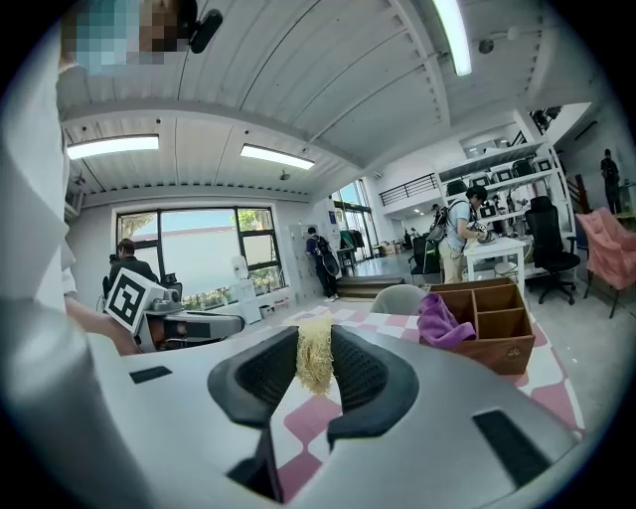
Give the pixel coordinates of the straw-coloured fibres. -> (314, 359)
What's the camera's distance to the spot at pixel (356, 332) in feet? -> 0.3
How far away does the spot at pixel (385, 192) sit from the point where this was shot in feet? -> 16.3
